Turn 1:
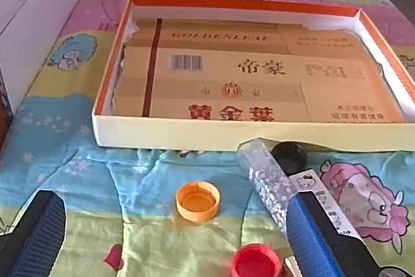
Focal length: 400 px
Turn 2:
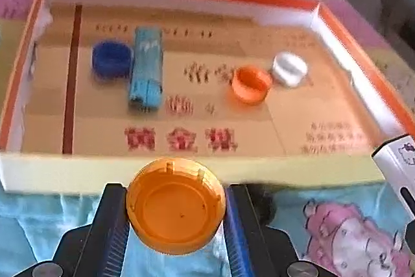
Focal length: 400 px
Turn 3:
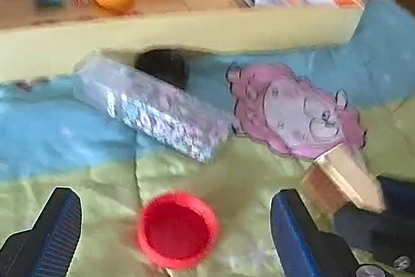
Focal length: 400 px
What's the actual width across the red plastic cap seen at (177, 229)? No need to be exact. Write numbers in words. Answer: thirty-one millimetres
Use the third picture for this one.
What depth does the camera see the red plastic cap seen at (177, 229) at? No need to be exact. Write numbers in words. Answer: one hundred fifty-three millimetres
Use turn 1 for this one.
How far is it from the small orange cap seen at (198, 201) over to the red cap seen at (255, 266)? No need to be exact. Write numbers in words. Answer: sixty-five millimetres
